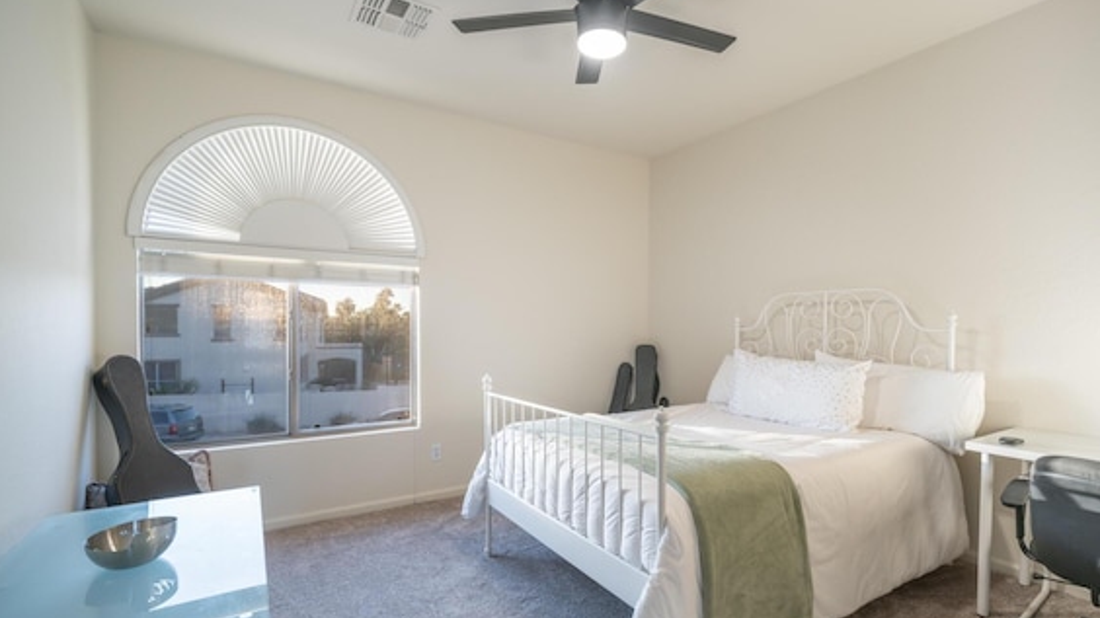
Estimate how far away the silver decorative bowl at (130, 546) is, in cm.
130.8
